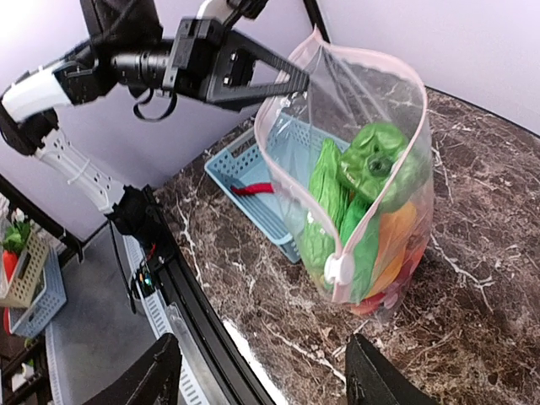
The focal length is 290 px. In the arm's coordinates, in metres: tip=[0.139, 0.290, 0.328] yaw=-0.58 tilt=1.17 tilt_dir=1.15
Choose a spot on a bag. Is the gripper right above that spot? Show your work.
Bag: pixel (336, 180)
Going straight down, the gripper lands at: (349, 385)
Offset right in the image ~ 0.034 m (as if seen from straight overhead; perspective puts the point's pixel left of the landing spot)
Offset up in the image ~ 0.154 m
Image right, in the arm's axes = (cos(yaw), sin(yaw)) = (cos(-0.58), sin(-0.58)) = (0.836, -0.548)
Image up, in the arm's axes = (-sin(yaw), cos(yaw)) = (0.548, 0.836)
Move = offset right * image right + offset up * image up = 0.034 * (0.836, -0.548) + 0.154 * (0.548, 0.836) = (0.113, 0.110) m
Goal = tip + move = (0.139, 0.290) + (0.113, 0.110) = (0.252, 0.400) m
Distance to move = sqrt(0.113**2 + 0.110**2) = 0.158 m
Lined up (within 0.02 m)? 0.158 >= 0.02, so no
